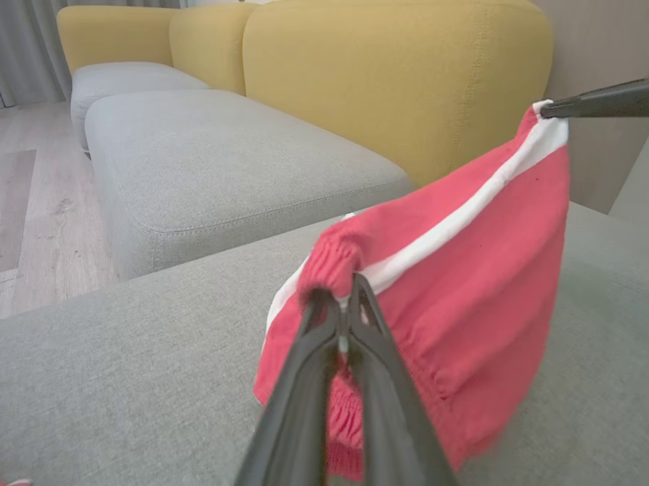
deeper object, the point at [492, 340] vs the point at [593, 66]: The point at [593, 66].
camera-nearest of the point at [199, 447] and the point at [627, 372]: The point at [199, 447].
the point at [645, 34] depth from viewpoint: 0.596 m.
